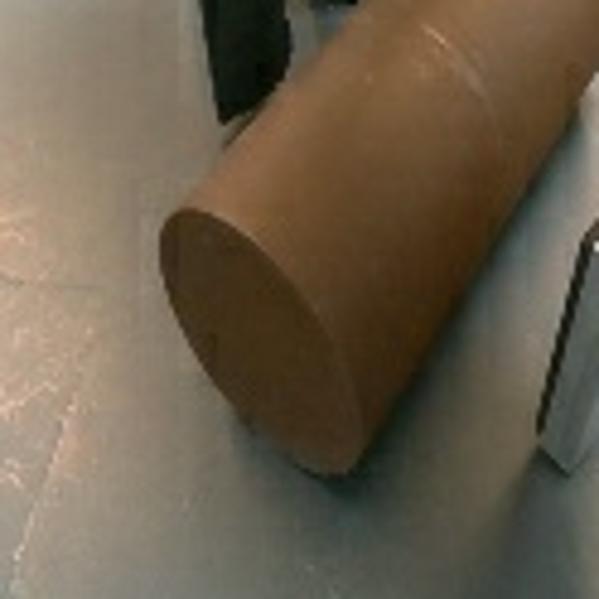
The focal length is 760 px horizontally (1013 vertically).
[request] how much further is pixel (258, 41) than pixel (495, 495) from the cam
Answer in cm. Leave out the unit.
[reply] 6.0
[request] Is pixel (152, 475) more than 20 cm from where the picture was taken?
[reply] no
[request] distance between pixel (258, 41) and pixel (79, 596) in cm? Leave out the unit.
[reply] 10.6
